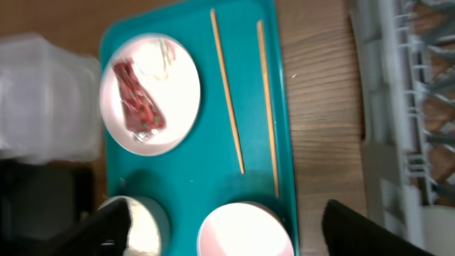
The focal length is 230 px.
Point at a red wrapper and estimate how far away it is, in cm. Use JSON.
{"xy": [144, 119], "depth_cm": 35.7}
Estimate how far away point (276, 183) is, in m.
0.309
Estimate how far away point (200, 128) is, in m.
0.348
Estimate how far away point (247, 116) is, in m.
0.324
